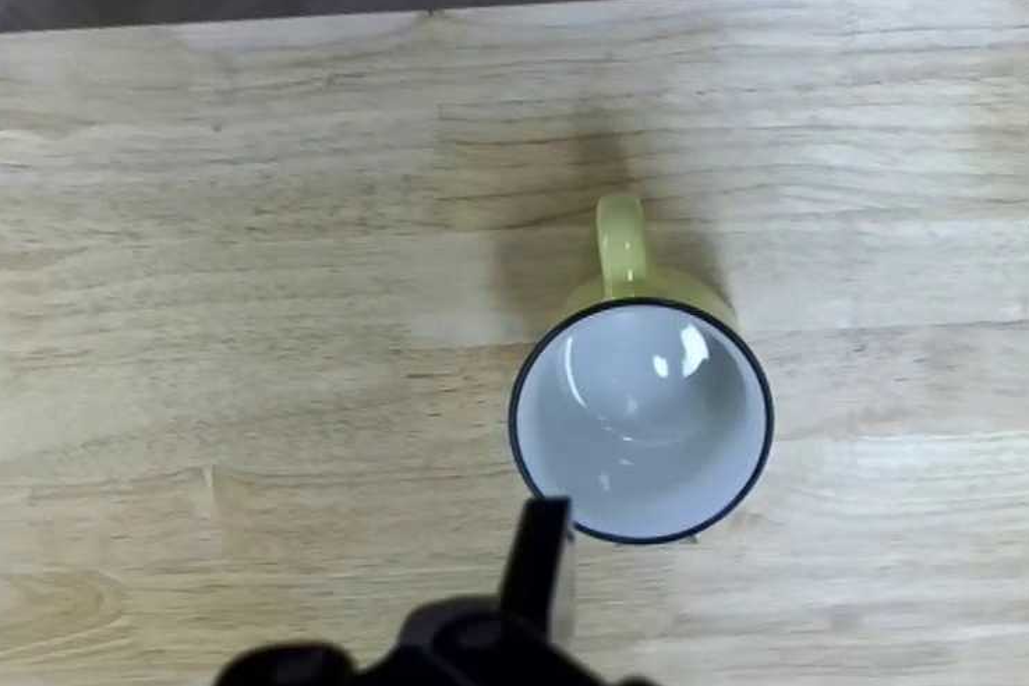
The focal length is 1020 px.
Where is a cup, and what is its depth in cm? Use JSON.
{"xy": [640, 406], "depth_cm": 45.1}
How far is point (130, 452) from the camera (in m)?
0.47
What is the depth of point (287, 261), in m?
0.43
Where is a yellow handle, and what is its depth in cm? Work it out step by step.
Location: (616, 211)
Endpoints: (617, 195), (627, 296)
Apparent size = sqrt((627 - 617)^2 + (296 - 195)^2) = 101 px
Physical size ≈ 3.7 cm
Distance = focal length * physical size / apparent size = 1020 * 3.7 / 101 = 37.4 cm
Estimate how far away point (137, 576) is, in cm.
48.7
